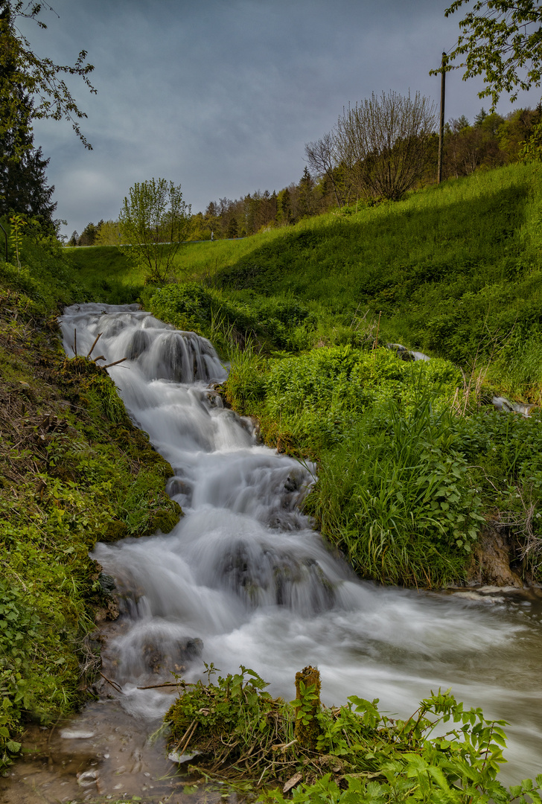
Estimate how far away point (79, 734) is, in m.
2.46
